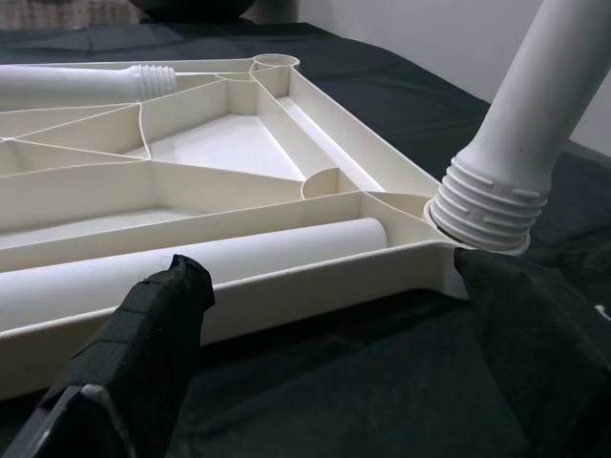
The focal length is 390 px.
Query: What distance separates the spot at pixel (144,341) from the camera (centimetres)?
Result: 6.6 centimetres
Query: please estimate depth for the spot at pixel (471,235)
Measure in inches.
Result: 7.9 inches
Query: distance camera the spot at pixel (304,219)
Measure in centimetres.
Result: 21.9 centimetres
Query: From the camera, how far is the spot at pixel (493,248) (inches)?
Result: 7.9 inches
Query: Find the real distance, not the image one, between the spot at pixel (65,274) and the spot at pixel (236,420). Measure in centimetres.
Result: 9.1 centimetres
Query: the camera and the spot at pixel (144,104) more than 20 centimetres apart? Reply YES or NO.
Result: YES
